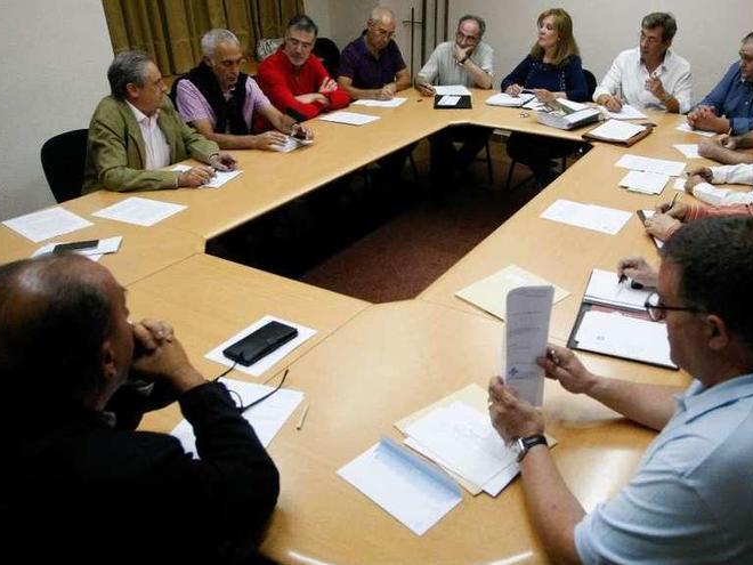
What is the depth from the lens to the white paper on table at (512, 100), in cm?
418.0
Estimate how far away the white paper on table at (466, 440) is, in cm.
127.1
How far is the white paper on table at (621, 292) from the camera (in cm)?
188.3
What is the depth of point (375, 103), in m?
4.102
